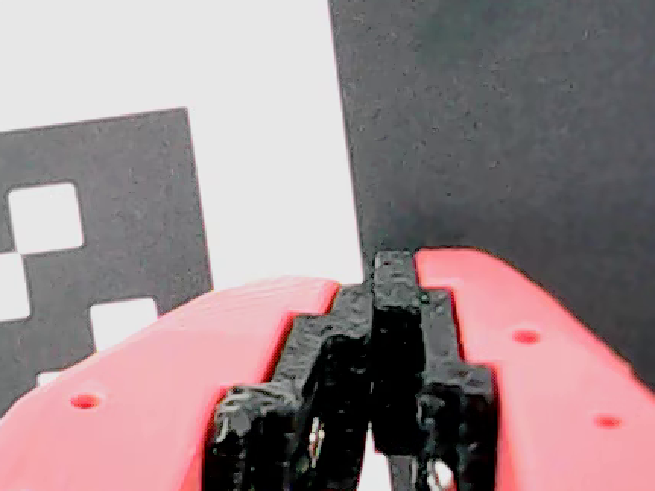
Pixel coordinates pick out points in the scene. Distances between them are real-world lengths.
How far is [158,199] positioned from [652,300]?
0.127 ft

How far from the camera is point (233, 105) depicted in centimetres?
7.6

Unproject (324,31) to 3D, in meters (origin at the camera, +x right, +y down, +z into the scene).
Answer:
(0.000, -0.016, 0.075)

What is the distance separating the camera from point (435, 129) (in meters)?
0.075

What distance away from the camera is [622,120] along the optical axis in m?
0.074

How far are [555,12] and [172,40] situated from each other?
0.029 m

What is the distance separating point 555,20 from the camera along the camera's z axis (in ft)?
0.242

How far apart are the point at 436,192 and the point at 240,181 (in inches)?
0.59

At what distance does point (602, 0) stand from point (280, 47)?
0.024m

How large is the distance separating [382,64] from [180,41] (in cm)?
1.5

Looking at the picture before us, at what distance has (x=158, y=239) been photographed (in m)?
0.077

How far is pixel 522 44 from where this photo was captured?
0.244 feet

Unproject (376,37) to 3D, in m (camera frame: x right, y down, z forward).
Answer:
(0.004, -0.016, 0.075)

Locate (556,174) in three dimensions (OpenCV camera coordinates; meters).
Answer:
(0.017, -0.005, 0.075)

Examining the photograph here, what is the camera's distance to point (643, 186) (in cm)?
7.4

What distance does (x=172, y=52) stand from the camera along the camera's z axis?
3.00 inches

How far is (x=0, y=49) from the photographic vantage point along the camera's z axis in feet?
0.251
